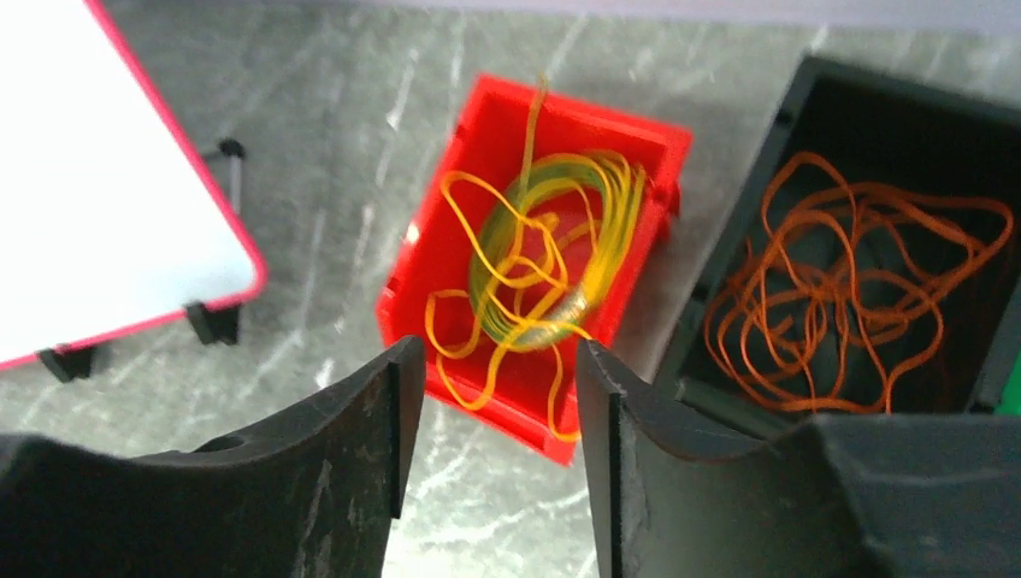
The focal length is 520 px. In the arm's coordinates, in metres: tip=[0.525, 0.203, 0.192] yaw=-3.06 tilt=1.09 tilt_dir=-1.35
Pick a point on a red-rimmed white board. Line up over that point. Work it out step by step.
Red-rimmed white board: pixel (125, 241)
Spot straight below the gripper: (588, 375)
Gap right in the picture ≈ -0.288 m
Gap up in the picture ≈ 0.084 m
Picture right, in the arm's axes = (cos(yaw), sin(yaw)) = (cos(-3.06), sin(-3.06)) = (-0.997, -0.082)
Picture up, in the arm's axes = (-sin(yaw), cos(yaw)) = (0.082, -0.997)
Move = gap right * picture right + gap up * picture up = -0.288 * (-0.997, -0.082) + 0.084 * (0.082, -0.997) = (0.294, -0.060) m
Goal = tip + move = (0.525, 0.203) + (0.294, -0.060) = (0.819, 0.143) m
Length of the move = sqrt(0.294^2 + (-0.060)^2) = 0.300 m
Lined up before the move (within 0.02 m)? 0.300 >= 0.02, so no
